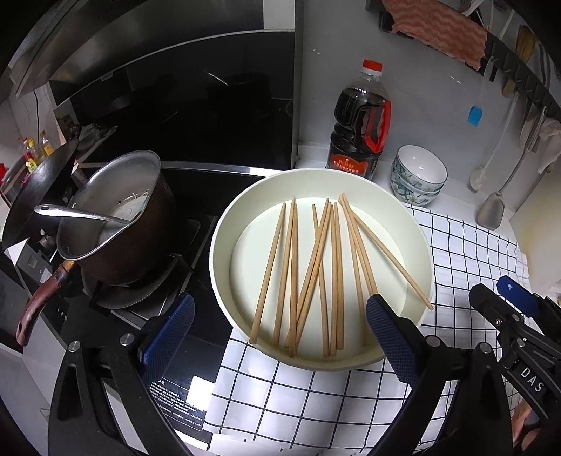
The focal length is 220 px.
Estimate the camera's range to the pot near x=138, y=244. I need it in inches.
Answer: 8.0 in
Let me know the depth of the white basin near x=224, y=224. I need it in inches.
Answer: 10.9 in
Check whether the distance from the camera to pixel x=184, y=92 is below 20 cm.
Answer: no
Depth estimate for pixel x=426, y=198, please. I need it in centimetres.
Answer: 34.5 cm
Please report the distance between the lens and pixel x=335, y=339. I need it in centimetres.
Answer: 23.3 cm
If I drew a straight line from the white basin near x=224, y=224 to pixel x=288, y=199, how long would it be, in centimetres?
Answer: 13.0 cm
